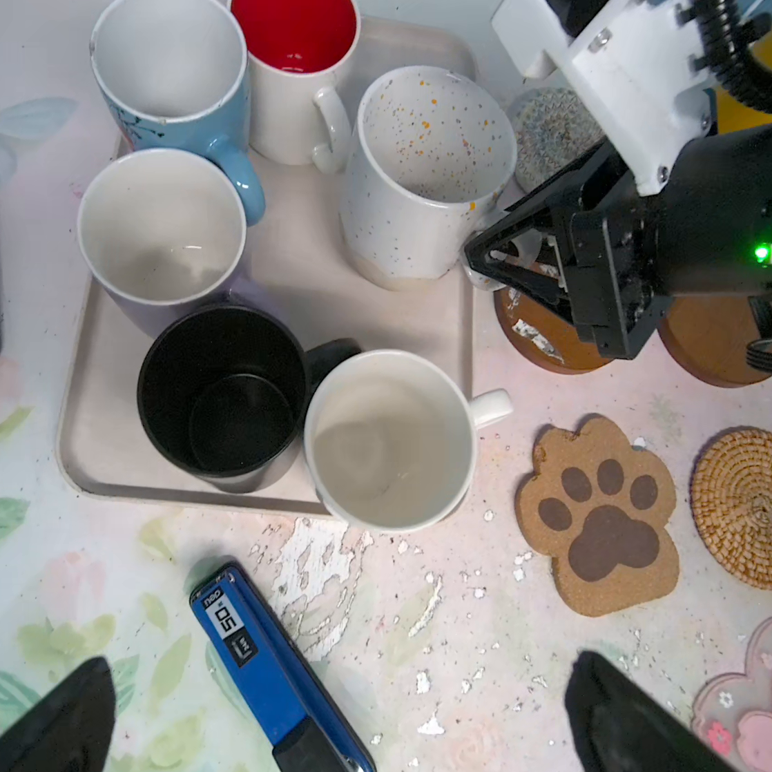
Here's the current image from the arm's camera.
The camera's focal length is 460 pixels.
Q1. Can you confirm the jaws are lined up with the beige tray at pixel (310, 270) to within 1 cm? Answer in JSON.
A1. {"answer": false}

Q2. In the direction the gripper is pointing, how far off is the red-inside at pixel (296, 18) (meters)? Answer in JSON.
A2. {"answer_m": 0.348}

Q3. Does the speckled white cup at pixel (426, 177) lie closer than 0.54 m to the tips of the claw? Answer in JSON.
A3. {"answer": true}

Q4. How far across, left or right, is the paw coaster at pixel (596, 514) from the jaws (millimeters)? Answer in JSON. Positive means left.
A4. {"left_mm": -184}

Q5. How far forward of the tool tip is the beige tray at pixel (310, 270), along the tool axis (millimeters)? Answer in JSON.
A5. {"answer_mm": 289}

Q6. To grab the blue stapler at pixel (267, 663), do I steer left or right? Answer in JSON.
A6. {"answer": "left"}

